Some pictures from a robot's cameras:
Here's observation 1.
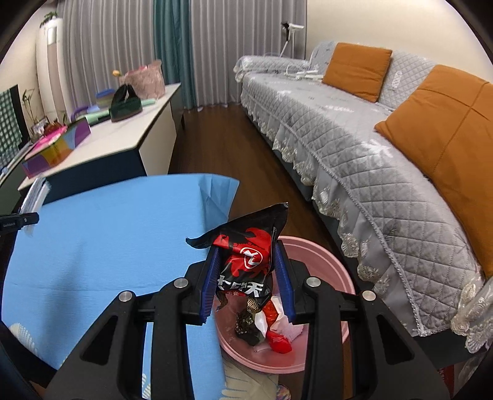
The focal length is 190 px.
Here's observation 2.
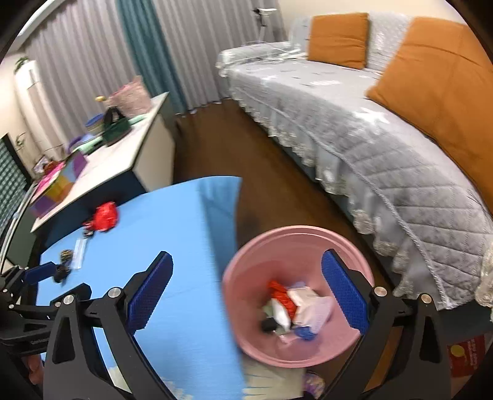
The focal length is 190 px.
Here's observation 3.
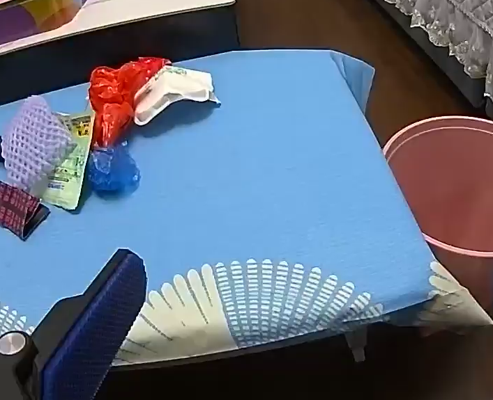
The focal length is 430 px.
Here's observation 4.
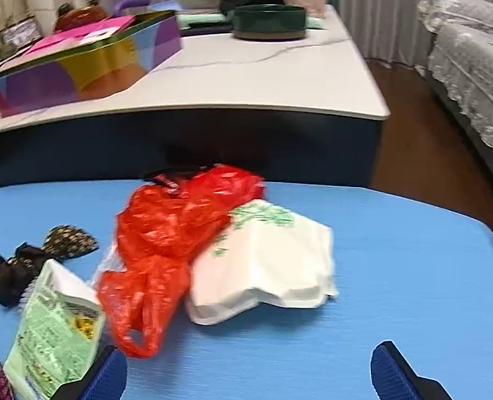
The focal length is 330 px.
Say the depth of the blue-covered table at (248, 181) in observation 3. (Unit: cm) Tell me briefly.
48.0 centimetres or so.
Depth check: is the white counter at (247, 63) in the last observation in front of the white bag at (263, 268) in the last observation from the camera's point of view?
No.
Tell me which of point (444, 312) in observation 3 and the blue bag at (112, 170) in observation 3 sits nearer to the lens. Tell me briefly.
Looks like point (444, 312) in observation 3.
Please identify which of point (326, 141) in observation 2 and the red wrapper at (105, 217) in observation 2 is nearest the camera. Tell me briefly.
the red wrapper at (105, 217) in observation 2
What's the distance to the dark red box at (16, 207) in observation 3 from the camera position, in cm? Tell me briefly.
Somewhere near 47.2 centimetres.
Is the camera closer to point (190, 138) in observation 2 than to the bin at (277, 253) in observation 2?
No.
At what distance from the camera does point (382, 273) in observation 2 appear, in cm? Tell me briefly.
It's about 45.5 centimetres away.
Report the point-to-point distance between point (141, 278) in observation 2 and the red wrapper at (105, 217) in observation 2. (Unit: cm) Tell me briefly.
Roughly 44.6 centimetres.
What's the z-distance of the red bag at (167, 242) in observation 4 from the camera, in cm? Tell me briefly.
Close to 23.0 centimetres.
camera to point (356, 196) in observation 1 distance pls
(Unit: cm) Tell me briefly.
The camera is 42.1 centimetres from point (356, 196) in observation 1.
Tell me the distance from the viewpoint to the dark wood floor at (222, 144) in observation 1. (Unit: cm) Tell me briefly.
That's 125.3 centimetres.
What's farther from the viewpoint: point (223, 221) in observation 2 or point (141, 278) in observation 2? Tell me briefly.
Point (223, 221) in observation 2 sits farther back.
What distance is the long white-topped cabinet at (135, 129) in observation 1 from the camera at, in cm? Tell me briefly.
About 45.5 centimetres.
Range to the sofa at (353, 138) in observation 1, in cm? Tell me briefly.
Roughly 40.7 centimetres from the viewpoint.
